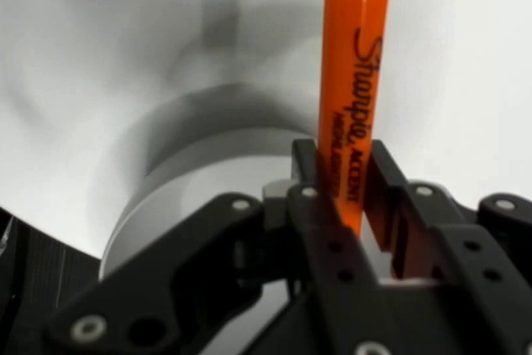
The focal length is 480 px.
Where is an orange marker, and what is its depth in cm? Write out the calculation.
Pixel: (356, 45)
Opposite edges: (319, 99), (374, 106)
Size in the image = √((374 − 319)² + (106 − 99)²) = 55 px
True size ≈ 1.6 cm
Distance = focal length × true size / size in the image = 480 × 1.6 / 55 = 14.0 cm
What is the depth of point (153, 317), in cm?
8.6
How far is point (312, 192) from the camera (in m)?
0.127
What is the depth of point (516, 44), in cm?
28.5
